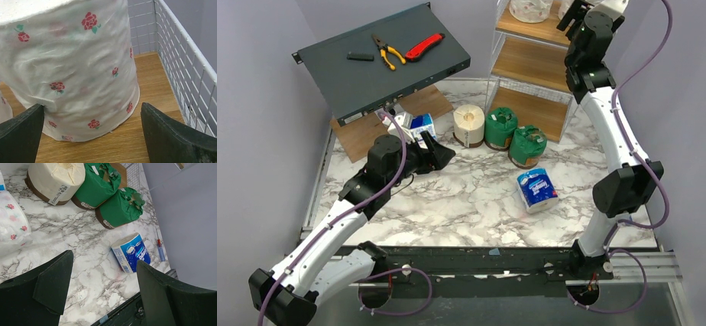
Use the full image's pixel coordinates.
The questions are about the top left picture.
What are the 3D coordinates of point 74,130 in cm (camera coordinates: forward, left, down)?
(15.1, 2.7, 3.8)

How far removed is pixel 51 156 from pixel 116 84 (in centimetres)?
8.3

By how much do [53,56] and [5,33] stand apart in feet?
0.083

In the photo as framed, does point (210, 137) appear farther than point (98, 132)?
No

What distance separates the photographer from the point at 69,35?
10.1 cm

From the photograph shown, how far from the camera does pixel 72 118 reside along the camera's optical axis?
0.456 ft

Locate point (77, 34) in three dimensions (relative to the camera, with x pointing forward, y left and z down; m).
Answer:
(0.103, 0.016, -0.025)

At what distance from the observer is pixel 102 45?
0.115 meters

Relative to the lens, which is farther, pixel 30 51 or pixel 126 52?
pixel 126 52

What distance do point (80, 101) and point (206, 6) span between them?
15.31 inches

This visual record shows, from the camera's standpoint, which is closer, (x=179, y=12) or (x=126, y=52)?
(x=126, y=52)

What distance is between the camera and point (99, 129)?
157 mm

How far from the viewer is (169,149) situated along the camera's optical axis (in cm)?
9.0

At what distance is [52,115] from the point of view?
13.7 cm

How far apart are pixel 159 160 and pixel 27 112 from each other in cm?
8.4

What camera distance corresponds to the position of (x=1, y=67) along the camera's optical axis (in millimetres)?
110

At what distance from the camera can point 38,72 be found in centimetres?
11.0
